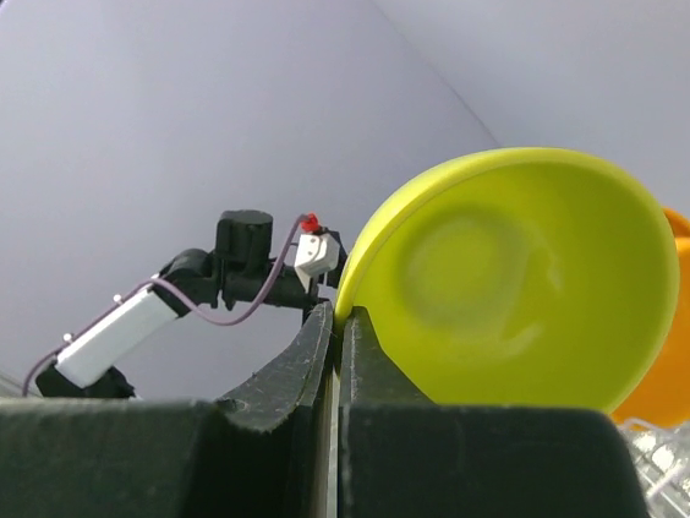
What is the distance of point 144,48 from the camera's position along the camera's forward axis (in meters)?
0.82

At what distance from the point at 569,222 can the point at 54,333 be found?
105.0 centimetres

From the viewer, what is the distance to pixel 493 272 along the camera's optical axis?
0.588 feet

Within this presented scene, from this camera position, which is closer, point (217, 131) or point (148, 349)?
point (217, 131)

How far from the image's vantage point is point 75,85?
82.7cm

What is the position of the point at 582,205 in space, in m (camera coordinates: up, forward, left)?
(0.017, 0.149, -0.075)

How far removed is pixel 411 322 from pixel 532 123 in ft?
2.15

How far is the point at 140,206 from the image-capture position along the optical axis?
91.1 cm

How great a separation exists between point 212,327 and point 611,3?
2.895 ft

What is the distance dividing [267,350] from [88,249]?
1.343 ft

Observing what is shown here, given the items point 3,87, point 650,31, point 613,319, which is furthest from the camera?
point 3,87

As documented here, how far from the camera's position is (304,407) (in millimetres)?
73

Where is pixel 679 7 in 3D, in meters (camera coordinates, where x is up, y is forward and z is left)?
(0.181, 0.335, -0.242)

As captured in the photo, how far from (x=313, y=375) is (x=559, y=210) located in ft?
0.36

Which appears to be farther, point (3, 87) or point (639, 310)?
point (3, 87)

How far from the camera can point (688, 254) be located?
0.23 meters

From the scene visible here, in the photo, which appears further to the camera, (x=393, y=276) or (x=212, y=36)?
(x=212, y=36)

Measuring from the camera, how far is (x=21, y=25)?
0.79m

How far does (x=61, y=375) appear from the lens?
0.65 meters

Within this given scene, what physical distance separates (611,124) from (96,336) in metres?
0.70

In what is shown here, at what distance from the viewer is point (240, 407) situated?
7.3cm

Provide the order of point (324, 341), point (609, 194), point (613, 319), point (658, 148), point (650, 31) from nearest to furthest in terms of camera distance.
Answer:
1. point (324, 341)
2. point (609, 194)
3. point (613, 319)
4. point (650, 31)
5. point (658, 148)

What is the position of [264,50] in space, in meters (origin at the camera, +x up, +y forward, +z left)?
(0.370, 0.855, 0.142)
